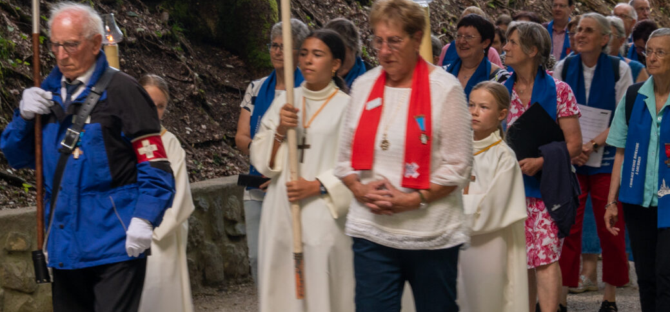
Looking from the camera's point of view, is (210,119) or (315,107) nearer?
(315,107)

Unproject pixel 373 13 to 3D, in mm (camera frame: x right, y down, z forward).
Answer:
(166, -605, 5199)

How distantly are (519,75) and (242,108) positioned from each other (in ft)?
5.72

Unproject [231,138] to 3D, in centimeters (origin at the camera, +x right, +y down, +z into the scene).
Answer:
(-104, -17, 1241)

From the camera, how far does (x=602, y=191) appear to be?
8470 mm

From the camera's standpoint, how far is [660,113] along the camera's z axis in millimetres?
6938

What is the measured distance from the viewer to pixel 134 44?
12672mm

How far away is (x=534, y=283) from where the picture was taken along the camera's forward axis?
7.51m

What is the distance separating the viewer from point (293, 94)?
19.1ft

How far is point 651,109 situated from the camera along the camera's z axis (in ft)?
22.8

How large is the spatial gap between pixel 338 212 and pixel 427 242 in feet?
2.73

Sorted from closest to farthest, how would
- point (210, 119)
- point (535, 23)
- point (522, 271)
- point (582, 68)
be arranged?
1. point (522, 271)
2. point (535, 23)
3. point (582, 68)
4. point (210, 119)

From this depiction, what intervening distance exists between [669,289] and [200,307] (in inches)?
160

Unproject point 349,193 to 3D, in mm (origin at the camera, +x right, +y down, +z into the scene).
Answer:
(69, 181, 5869)

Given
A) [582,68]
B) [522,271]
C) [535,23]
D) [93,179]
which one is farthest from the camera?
[582,68]

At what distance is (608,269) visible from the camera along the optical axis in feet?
27.3

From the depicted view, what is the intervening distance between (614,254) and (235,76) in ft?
19.9

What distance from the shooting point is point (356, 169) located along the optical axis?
5201 mm

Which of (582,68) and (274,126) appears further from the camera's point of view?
(582,68)

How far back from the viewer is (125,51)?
40.8 feet

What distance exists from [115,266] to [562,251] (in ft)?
13.3

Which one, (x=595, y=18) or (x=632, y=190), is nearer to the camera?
(x=632, y=190)

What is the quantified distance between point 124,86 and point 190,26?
8445mm
